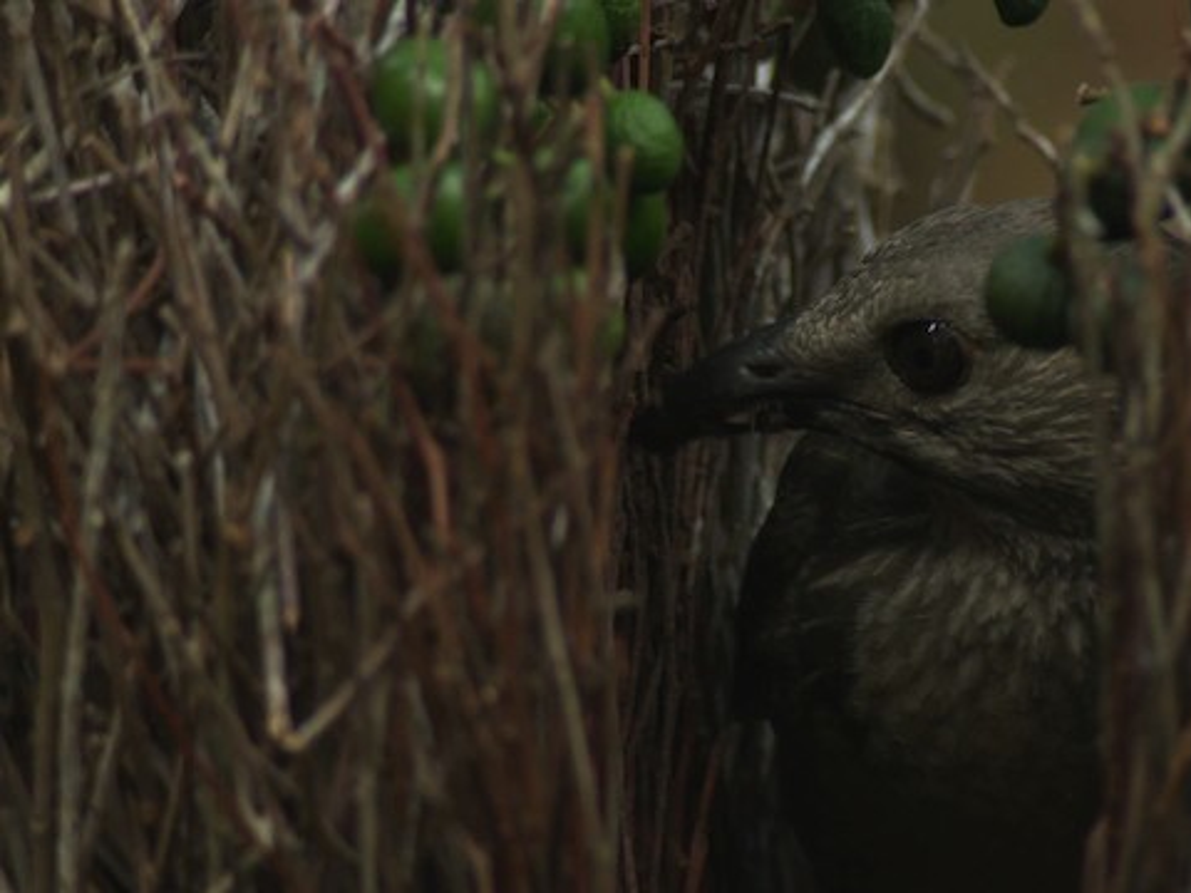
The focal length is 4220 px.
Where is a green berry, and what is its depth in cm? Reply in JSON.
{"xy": [425, 95], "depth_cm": 55.6}
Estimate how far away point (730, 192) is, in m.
0.71
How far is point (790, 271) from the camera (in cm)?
75.9
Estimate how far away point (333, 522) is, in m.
0.56
